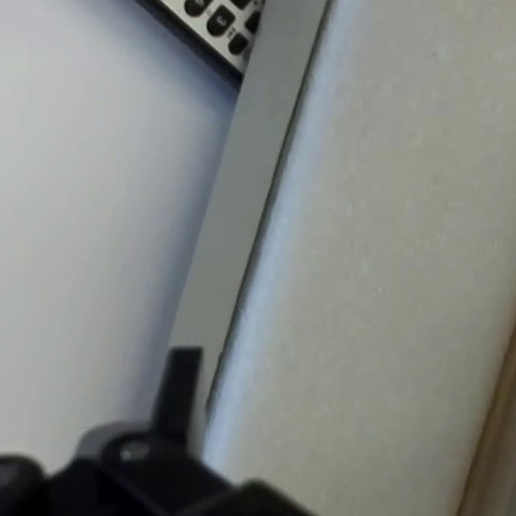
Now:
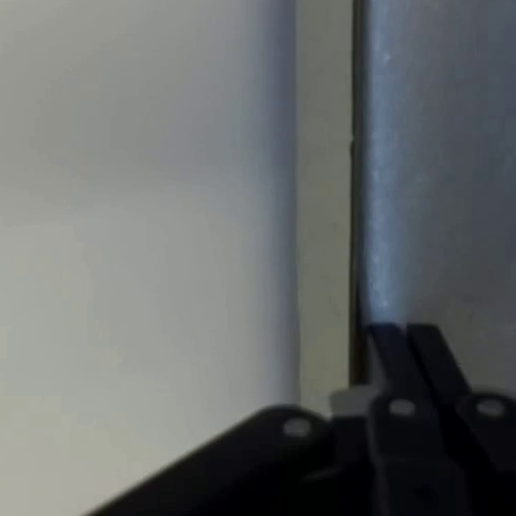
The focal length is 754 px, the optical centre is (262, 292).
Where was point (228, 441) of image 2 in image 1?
on the gripper
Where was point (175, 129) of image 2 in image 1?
[152, 311]
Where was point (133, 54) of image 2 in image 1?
[130, 258]
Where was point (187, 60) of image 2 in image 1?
[168, 264]
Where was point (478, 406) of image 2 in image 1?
on the gripper
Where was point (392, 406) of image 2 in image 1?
on the gripper
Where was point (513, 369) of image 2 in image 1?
out of view
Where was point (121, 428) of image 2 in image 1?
out of view
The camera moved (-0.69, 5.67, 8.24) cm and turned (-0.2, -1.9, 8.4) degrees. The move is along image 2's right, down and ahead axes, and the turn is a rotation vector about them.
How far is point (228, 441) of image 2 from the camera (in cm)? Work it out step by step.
In image 1: it moves with the camera, so can't triangulate
Depth by eye ≈ 11.6 cm
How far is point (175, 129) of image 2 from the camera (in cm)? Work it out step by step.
In image 1: (152, 311)
Lens distortion: small
Corrected for the turn = (152, 311) rotated by (0.2, 1.9, -8.4) degrees = (181, 322)
Disparity in y = 322 − 129 = 193 px
Pixels from centre = 322 − 292 = 30 px
Depth = (focal length × move down − pixels from centre × move ahead) / disparity = (754 × 5.67 − 30 × 8.24) / 193 = (4275.18 − 247.2) / 193 = 4027.98 / 193 = 20.9 cm
